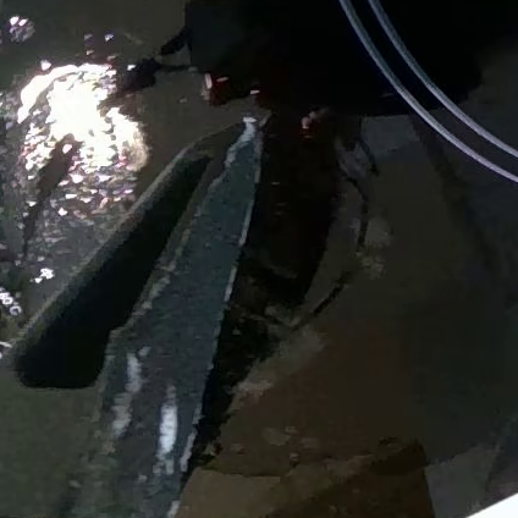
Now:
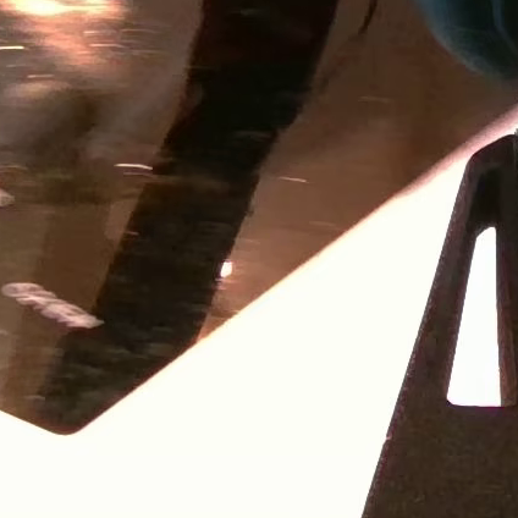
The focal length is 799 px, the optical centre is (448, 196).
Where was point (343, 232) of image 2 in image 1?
out of view
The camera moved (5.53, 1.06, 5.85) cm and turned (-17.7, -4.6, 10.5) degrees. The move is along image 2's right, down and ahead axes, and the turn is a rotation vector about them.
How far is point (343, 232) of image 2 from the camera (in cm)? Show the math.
Match in image 1: out of view, so can't triangulate
Estimated depth ≈ 20.5 cm
